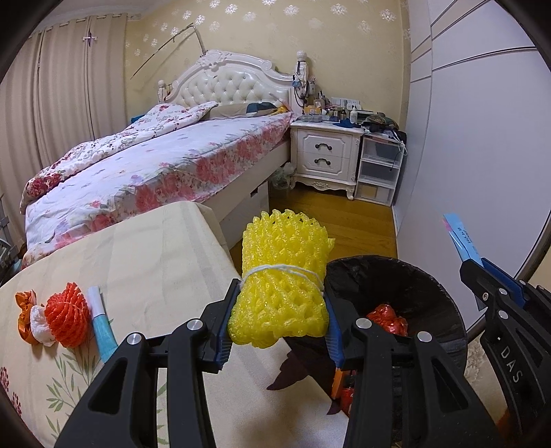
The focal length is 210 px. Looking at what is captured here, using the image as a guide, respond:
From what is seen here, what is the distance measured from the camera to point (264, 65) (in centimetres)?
148.2

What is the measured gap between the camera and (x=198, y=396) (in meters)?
0.042

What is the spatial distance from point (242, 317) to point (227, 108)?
1.867 m

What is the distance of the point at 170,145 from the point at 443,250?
114.9 cm

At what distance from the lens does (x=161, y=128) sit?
1194 millimetres

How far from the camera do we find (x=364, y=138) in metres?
1.314

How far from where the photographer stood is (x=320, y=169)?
154.3 centimetres

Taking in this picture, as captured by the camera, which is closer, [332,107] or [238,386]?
[238,386]

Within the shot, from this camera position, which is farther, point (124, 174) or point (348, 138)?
point (348, 138)

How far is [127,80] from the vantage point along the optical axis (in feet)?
5.806

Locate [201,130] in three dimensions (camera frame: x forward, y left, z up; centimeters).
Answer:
(108.5, 45.1, 59.6)

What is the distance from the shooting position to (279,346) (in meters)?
0.144

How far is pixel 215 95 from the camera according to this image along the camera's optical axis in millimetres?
1769

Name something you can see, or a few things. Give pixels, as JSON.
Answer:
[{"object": "yellow foam net", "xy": [281, 283]}]

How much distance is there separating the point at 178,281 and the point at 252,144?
97.8 centimetres

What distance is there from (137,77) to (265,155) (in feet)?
8.603

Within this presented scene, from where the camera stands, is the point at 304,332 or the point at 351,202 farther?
the point at 351,202

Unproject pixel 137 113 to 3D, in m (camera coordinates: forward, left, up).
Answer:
(2.226, 2.067, 1.742)
